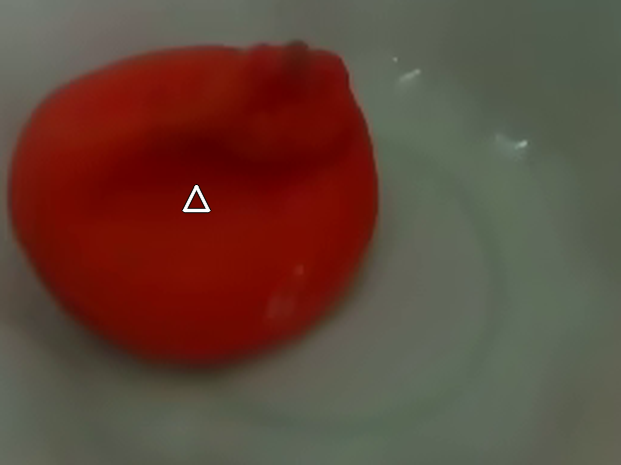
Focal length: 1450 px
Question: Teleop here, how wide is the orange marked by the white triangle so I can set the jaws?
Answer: 0.086 m.

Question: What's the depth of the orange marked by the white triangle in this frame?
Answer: 0.336 m.

